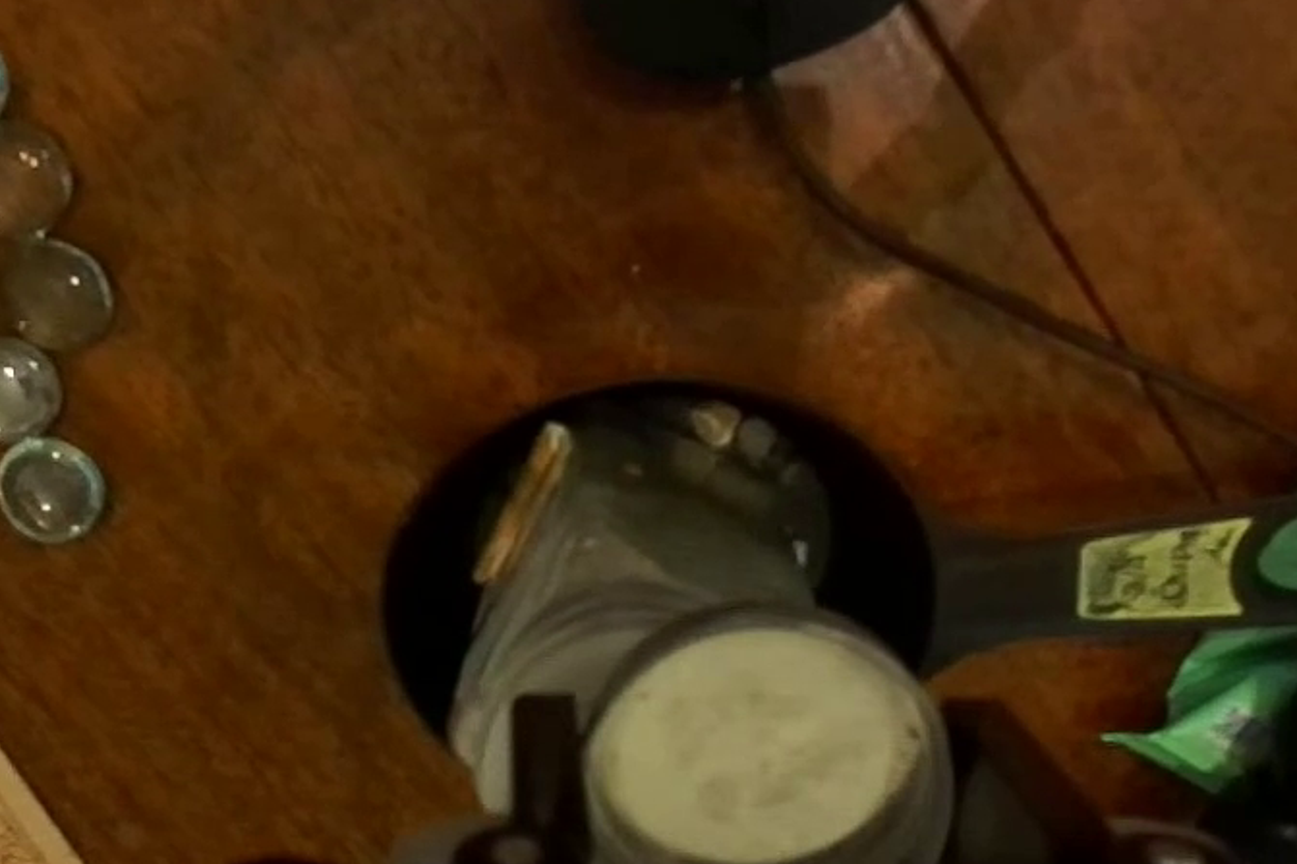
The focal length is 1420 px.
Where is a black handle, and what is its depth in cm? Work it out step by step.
Location: (1149, 578)
Edge pixels: (1169, 520), (1181, 633)
Span in the image = √((1181 - 1169)² + (633 - 520)²) = 114 px
Real span ≈ 2.0 cm
Distance = focal length · real span / span in the image = 1420 · 2.0 / 114 = 24.9 cm
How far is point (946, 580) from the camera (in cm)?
23.3
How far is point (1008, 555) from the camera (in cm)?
23.2
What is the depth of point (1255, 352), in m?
0.257
